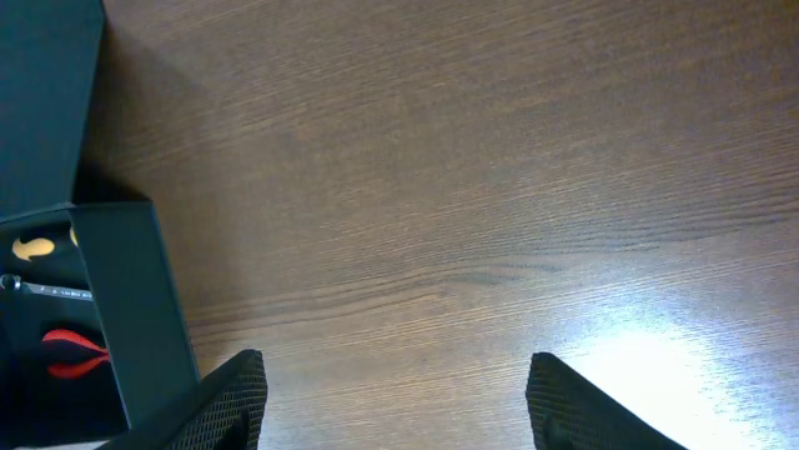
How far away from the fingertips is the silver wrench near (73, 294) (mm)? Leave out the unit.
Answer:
423
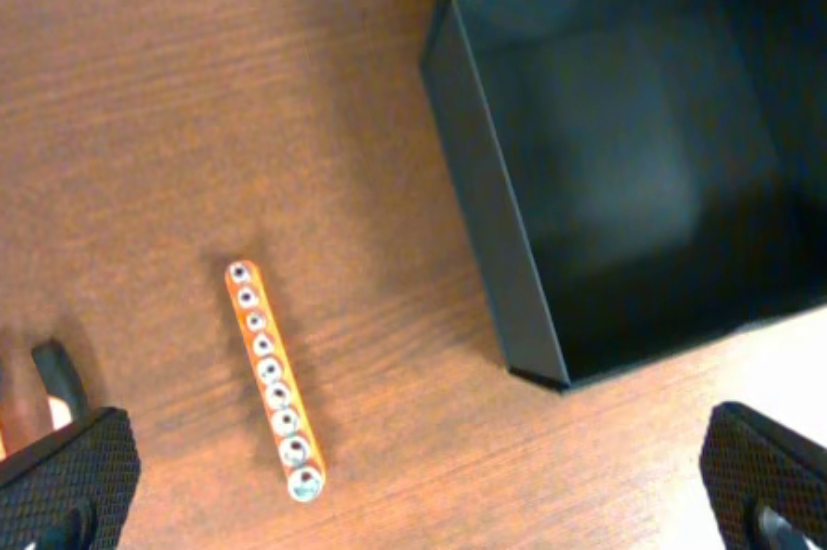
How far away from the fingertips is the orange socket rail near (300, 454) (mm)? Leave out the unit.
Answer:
215
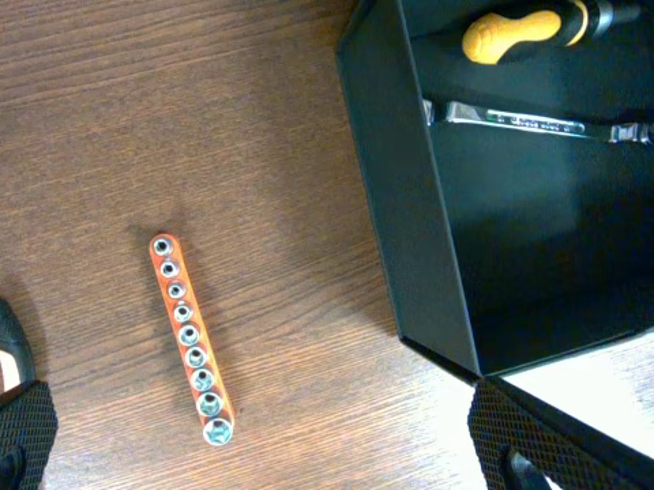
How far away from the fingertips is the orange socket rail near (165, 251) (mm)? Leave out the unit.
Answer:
159
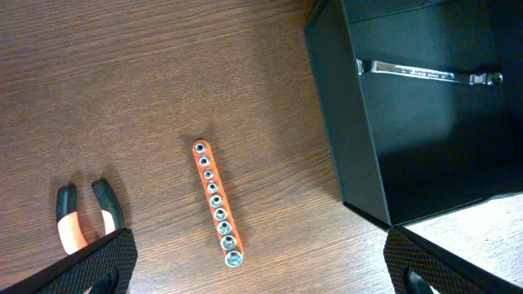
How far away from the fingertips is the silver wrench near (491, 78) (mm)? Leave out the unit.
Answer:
318
